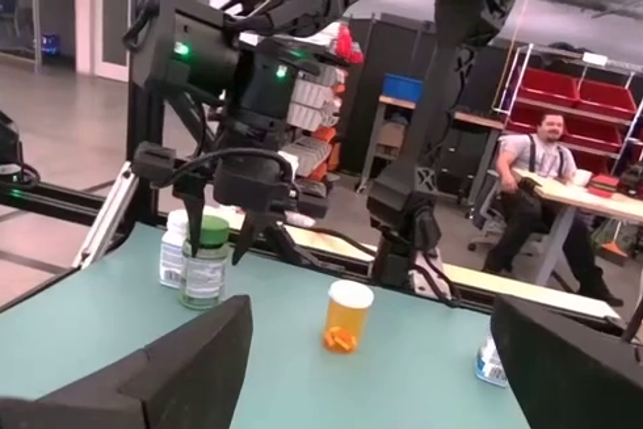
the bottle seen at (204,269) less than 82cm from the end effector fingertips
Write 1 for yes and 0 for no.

1

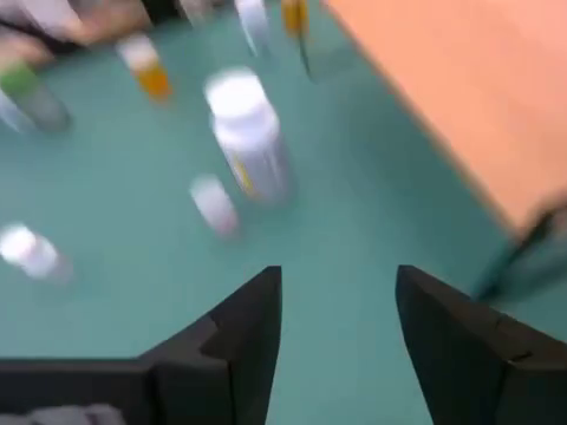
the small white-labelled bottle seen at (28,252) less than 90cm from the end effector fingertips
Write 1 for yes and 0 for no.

1

